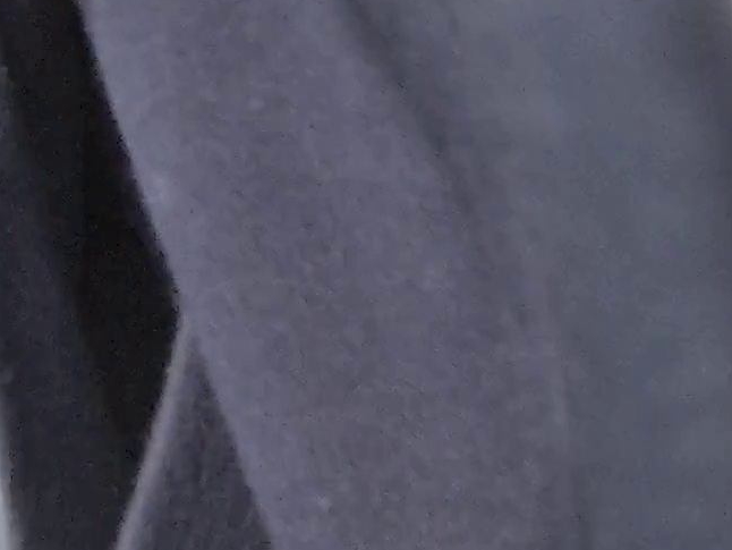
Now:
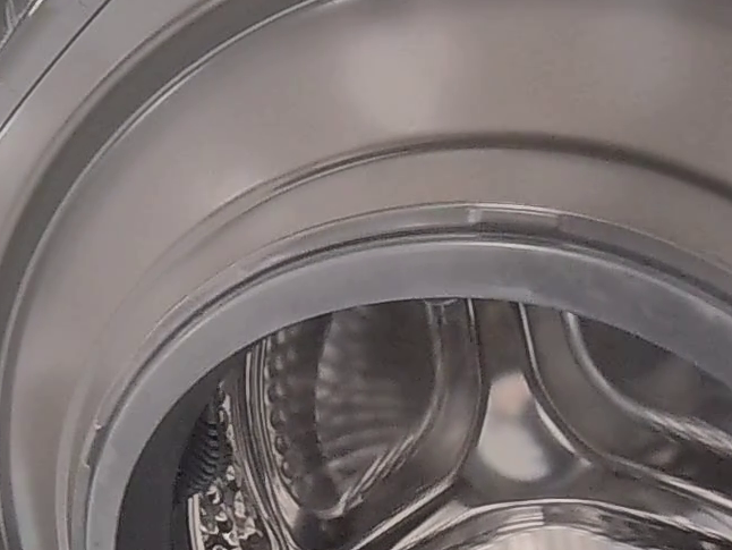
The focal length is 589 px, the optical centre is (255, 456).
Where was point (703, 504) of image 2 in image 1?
out of view
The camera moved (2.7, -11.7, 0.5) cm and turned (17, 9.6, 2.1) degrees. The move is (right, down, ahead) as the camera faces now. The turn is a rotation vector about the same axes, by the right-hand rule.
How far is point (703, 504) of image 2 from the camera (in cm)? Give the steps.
Same point in image 1: out of view, so can't triangulate
Depth by eye ≈ 36.4 cm
